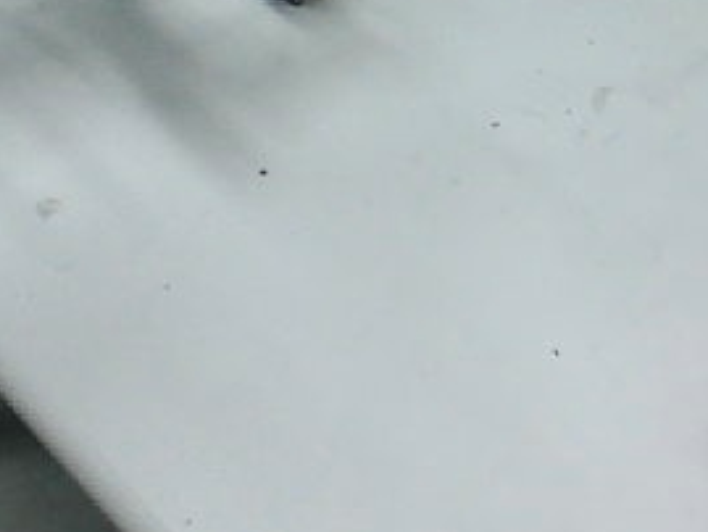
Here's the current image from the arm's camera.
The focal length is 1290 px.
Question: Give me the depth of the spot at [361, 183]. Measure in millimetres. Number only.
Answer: 509

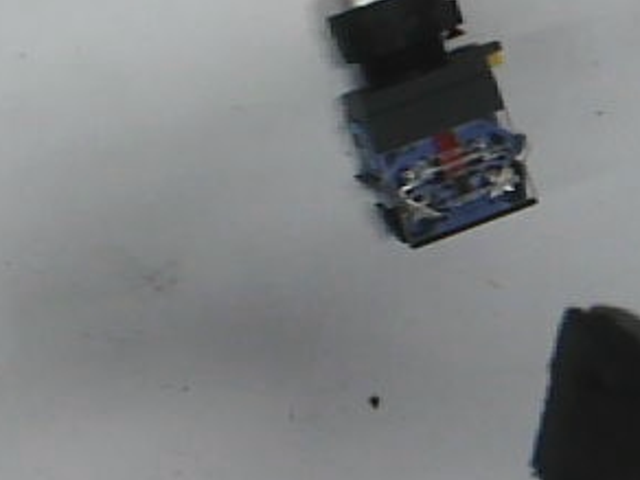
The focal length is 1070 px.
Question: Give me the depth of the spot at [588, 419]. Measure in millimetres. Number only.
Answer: 104

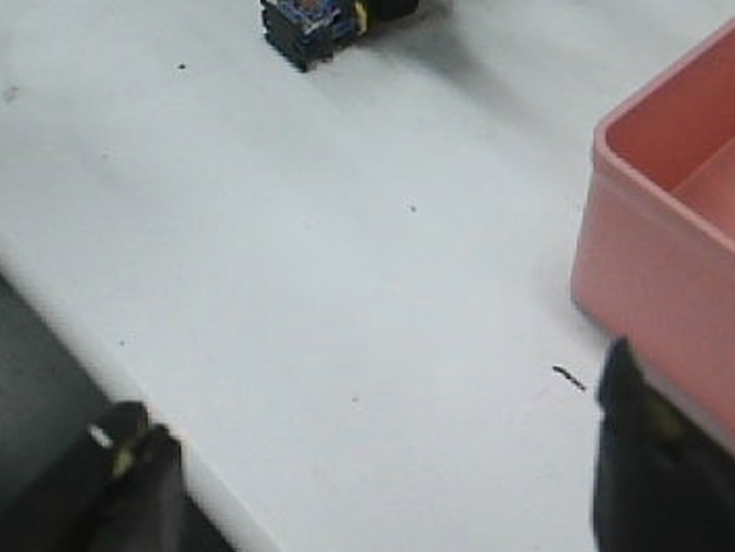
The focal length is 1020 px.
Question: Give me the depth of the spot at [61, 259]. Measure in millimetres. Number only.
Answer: 436

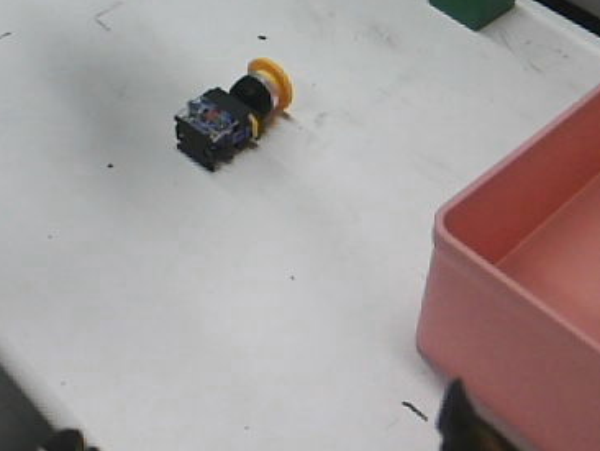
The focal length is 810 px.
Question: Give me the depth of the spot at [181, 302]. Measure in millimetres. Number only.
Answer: 443

